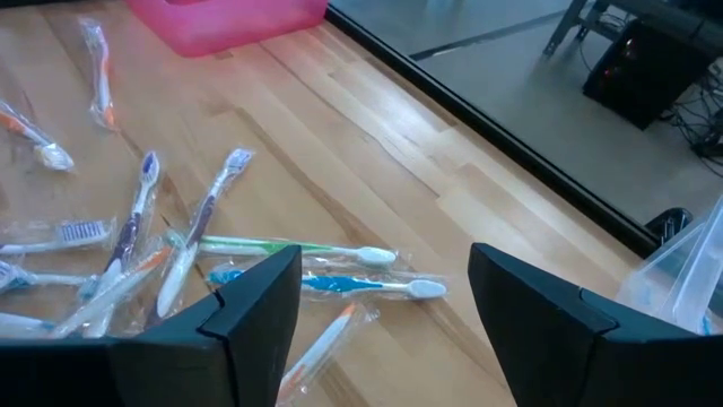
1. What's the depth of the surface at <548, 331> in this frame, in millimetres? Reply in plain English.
The camera is separated from the surface at <548, 331> by 71 mm.
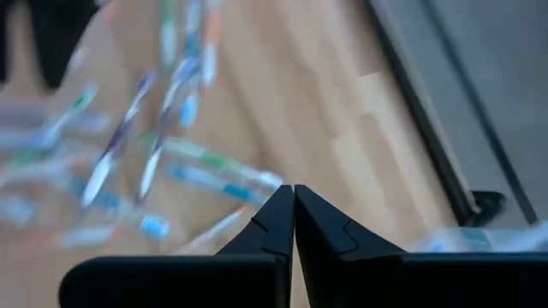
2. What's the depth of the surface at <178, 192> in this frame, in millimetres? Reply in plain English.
The camera is separated from the surface at <178, 192> by 342 mm.
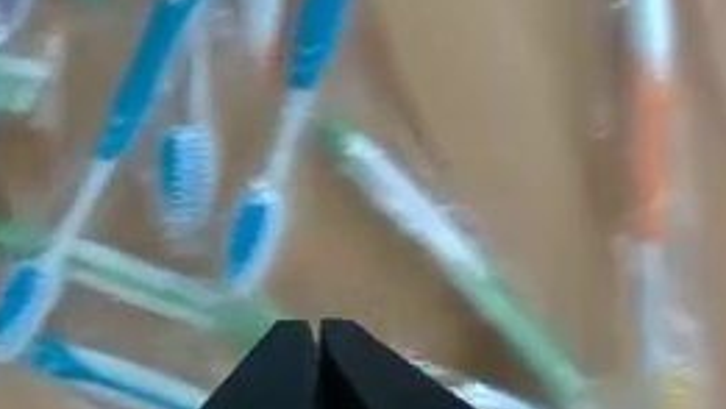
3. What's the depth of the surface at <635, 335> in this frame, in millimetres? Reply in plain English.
The camera is separated from the surface at <635, 335> by 299 mm.
